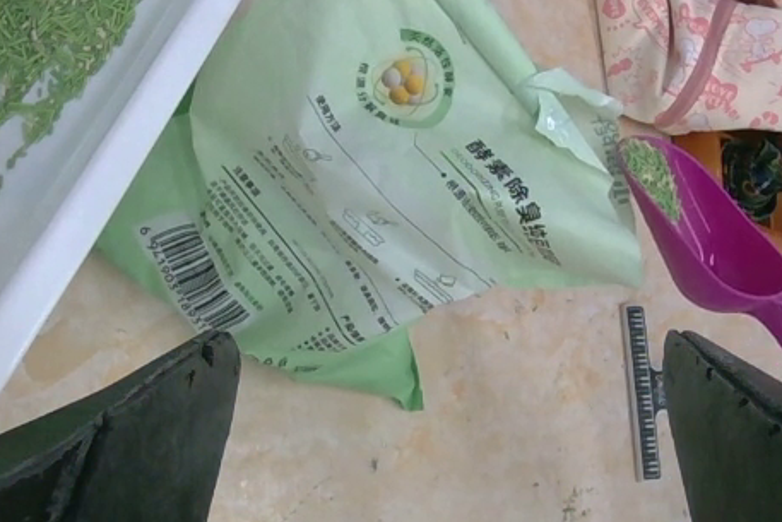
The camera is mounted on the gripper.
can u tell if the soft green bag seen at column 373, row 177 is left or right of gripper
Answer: Left.
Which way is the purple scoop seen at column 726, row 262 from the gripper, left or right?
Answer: Right.
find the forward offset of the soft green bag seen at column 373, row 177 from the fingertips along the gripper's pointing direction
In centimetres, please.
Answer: 16.3 cm.
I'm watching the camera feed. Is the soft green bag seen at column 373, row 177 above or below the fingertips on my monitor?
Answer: Above.
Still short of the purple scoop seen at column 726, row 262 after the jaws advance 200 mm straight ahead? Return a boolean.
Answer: False
